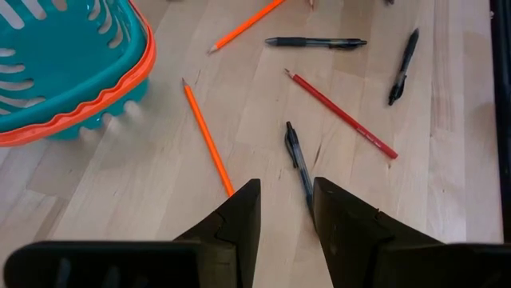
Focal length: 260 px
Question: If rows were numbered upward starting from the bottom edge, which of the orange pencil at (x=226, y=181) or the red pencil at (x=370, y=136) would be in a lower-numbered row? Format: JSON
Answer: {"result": "the orange pencil"}

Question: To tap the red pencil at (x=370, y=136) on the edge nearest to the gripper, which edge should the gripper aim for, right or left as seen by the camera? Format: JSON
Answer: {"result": "left"}

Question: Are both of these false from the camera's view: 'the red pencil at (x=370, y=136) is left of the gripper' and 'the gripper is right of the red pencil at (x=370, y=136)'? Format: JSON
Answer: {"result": "yes"}

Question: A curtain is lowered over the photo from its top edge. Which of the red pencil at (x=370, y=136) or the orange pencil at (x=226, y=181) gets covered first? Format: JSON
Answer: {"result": "the red pencil"}

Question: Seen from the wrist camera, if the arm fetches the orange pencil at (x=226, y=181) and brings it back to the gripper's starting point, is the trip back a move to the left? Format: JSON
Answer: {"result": "no"}

